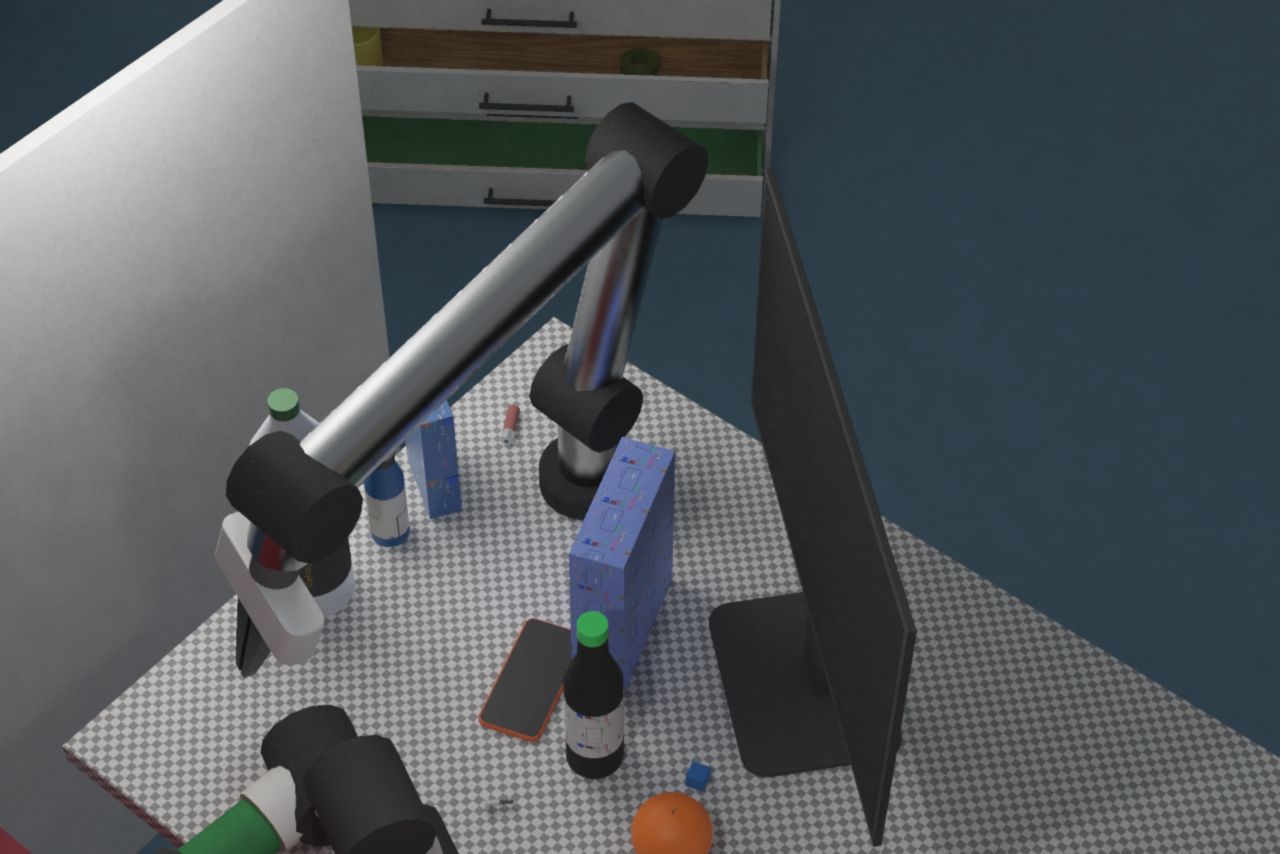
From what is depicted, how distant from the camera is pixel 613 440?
2.516 metres

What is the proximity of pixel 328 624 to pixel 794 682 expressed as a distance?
1.659ft

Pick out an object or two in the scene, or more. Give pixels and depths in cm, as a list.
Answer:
- bottle [593, 702]: 227.1 cm
- monitor [830, 560]: 219.5 cm

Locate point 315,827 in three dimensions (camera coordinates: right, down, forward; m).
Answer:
(-0.294, 0.363, 2.103)

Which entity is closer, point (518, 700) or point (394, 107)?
point (518, 700)

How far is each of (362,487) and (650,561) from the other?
40.4 cm

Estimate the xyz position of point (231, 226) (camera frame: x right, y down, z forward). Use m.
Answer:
(-0.480, -0.236, 2.725)

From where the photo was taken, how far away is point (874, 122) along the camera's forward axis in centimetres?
427.8

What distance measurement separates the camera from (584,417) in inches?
97.14

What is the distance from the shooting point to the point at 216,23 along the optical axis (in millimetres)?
2521

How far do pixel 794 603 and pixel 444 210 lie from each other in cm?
178.7

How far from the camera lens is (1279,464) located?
375.2 cm

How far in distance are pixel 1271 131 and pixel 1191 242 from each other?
0.347 m

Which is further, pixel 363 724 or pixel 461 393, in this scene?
pixel 461 393

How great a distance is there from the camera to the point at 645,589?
2.408 metres

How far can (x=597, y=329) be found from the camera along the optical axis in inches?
95.50

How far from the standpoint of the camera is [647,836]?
7.422ft

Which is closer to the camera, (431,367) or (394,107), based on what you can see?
(431,367)
